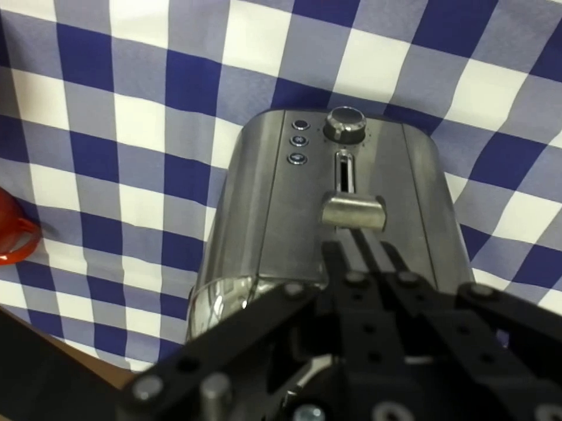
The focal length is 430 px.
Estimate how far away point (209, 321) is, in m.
0.213
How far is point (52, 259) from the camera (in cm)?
45.8
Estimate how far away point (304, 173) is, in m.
0.247
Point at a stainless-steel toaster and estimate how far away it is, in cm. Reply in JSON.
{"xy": [335, 170], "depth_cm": 24.7}
